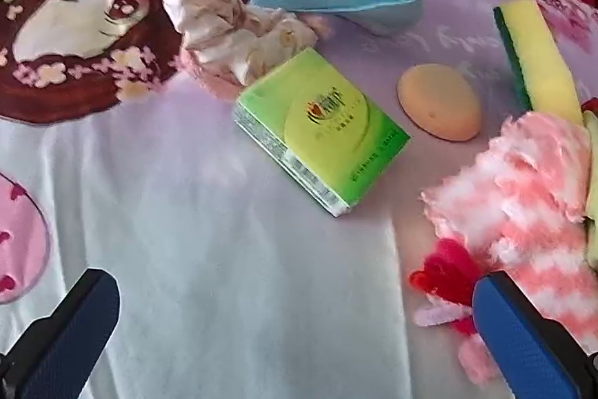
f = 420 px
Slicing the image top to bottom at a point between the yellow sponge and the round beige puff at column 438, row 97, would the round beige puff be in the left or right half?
Left
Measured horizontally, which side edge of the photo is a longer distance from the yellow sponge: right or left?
Left
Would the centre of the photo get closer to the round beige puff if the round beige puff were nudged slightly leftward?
Yes
